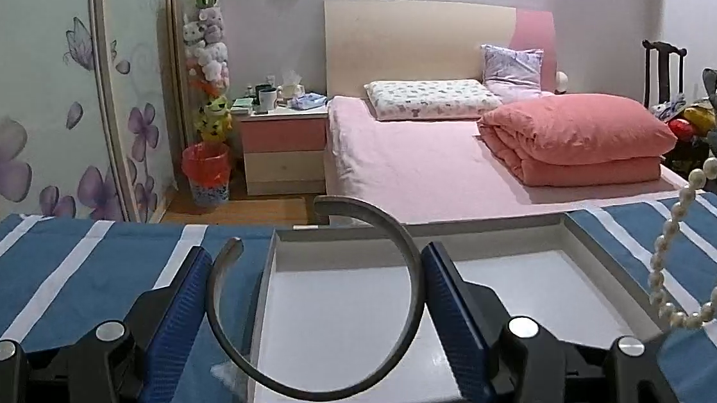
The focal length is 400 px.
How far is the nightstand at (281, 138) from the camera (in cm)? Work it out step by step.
Physical size: about 46.1 cm
Opposite edges: (281, 106), (283, 193)
Size in the image = sqrt((283 - 281)^2 + (193 - 106)^2) = 87 px
Depth = focal length * physical size / size in the image = 400 * 46.1 / 87 = 212.0 cm
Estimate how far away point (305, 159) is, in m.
2.03
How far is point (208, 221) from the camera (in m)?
1.87
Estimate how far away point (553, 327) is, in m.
0.26
